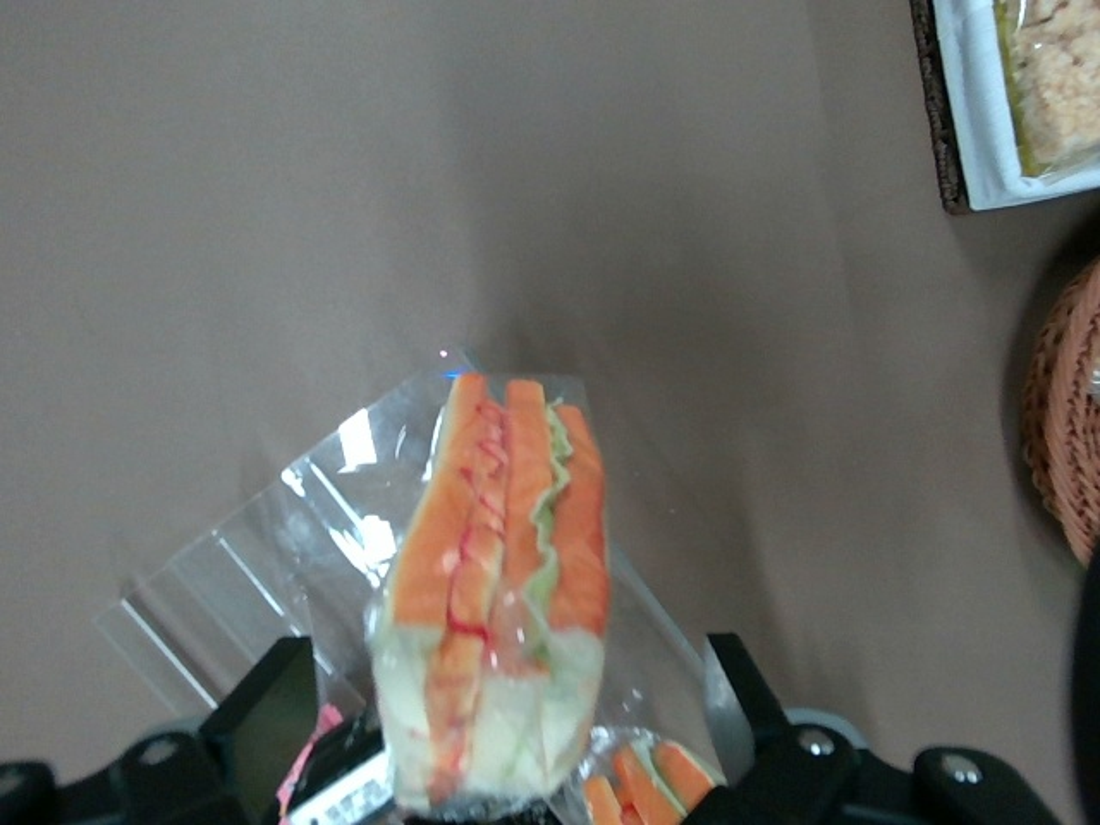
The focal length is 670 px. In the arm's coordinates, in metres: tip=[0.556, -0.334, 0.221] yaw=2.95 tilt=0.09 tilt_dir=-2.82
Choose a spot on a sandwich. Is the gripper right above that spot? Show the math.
Sandwich: pixel (495, 600)
Where the gripper would land: (515, 640)
Gap right in the image ≈ -0.004 m
Gap up in the image ≈ 0.016 m
Image right, in the arm's axes = (cos(yaw), sin(yaw)) = (cos(2.95), sin(2.95)) = (-0.982, 0.190)
Image up, in the arm's axes = (-sin(yaw), cos(yaw)) = (-0.190, -0.982)
Move = gap right × image right + gap up × image up = -0.004 × (-0.982, 0.190) + 0.016 × (-0.190, -0.982) = (0.001, -0.016) m
Target = tip + move = (0.556, -0.334) + (0.001, -0.016) = (0.557, -0.350) m
Distance to move = √(0.001² + (-0.016)²) = 0.016 m
Lined up (within 0.02 m)? 0.016 < 0.02, so yes
